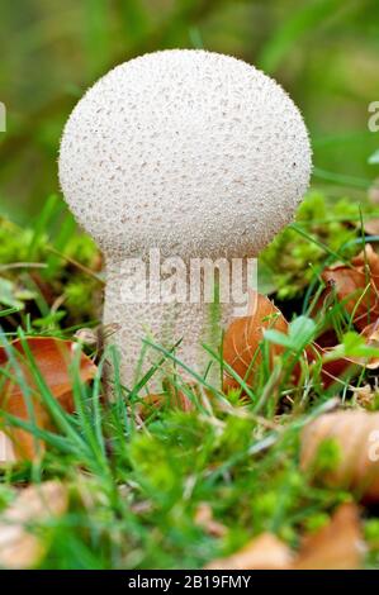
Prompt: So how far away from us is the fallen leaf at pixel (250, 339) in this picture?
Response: 29.1 centimeters.

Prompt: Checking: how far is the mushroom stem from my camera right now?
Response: 30.6 centimeters.

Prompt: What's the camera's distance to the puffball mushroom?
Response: 27.7 centimeters.

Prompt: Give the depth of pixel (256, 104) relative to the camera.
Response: 28.3 centimeters.

